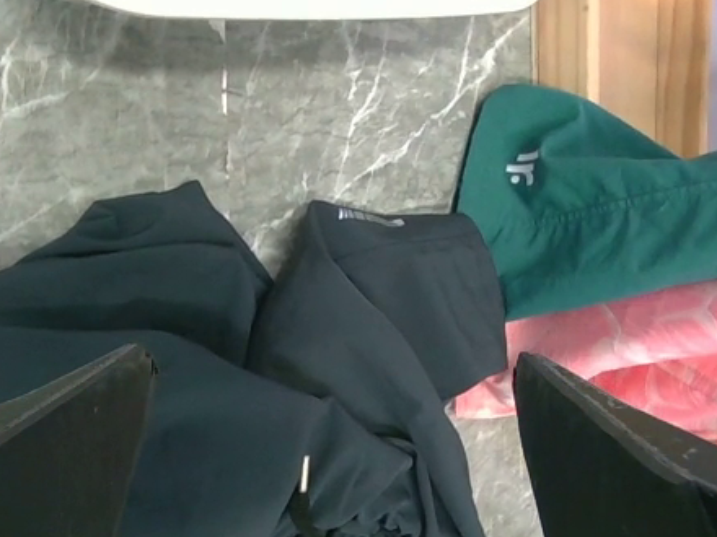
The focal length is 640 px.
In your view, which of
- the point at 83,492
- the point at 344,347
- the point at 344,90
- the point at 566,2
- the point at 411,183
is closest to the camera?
the point at 83,492

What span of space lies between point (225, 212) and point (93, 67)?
9.8 centimetres

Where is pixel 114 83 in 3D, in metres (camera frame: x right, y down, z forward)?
(-0.119, -0.090, 0.314)

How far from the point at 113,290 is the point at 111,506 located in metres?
0.176

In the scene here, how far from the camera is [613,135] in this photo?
432 millimetres

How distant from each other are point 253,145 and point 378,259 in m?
0.098

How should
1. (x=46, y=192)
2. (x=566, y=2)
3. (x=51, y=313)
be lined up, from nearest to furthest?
1. (x=51, y=313)
2. (x=46, y=192)
3. (x=566, y=2)

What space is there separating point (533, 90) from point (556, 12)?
0.297 ft

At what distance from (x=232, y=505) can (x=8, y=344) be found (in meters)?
0.113

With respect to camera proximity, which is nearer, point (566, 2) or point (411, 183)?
point (411, 183)

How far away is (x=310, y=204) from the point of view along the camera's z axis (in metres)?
0.379

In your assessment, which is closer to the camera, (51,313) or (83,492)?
(83,492)

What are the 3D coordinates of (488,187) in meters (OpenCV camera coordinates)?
(0.093, -0.058, 0.460)

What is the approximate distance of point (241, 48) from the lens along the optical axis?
1.175 feet

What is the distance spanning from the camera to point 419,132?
1.487 feet

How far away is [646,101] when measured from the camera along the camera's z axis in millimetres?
661

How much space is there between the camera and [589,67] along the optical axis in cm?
50.2

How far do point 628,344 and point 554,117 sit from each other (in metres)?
0.165

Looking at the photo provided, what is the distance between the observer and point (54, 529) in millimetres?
101

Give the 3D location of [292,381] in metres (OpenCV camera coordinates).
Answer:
(-0.034, 0.058, 0.324)

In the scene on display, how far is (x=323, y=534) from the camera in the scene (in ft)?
1.179

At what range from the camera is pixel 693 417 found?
1.337 feet

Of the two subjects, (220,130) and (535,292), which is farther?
(535,292)
